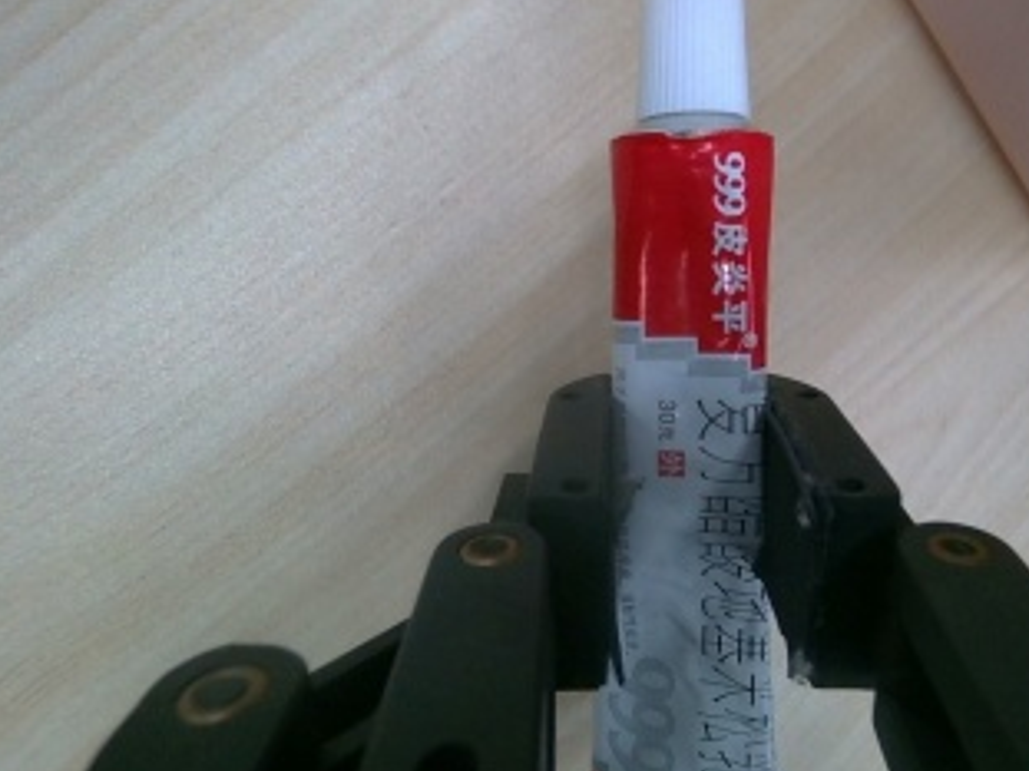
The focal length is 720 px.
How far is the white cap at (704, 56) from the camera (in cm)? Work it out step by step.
Real size ~ 1.4 cm
Edge pixels: (643, 56), (746, 56)
Size in the image = 746 - 643 = 103 px
Distance = focal length * real size / size in the image = 720 * 1.4 / 103 = 9.8 cm
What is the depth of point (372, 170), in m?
0.12
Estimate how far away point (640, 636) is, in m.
0.10
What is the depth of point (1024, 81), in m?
0.13
